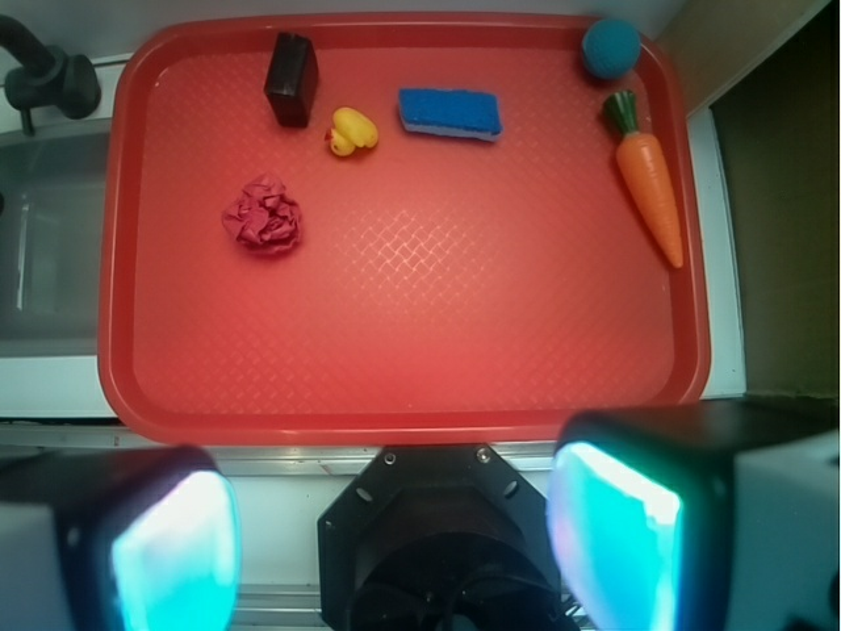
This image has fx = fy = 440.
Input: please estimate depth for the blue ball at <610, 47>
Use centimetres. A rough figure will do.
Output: 28 centimetres
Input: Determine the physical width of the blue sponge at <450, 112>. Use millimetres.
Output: 30 millimetres
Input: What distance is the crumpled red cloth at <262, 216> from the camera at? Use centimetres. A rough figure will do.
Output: 26 centimetres
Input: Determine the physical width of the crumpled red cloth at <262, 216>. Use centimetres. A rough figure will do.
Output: 5 centimetres
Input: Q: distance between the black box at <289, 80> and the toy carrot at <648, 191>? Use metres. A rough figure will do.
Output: 0.25 metres
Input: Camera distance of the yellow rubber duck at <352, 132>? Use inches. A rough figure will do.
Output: 11 inches
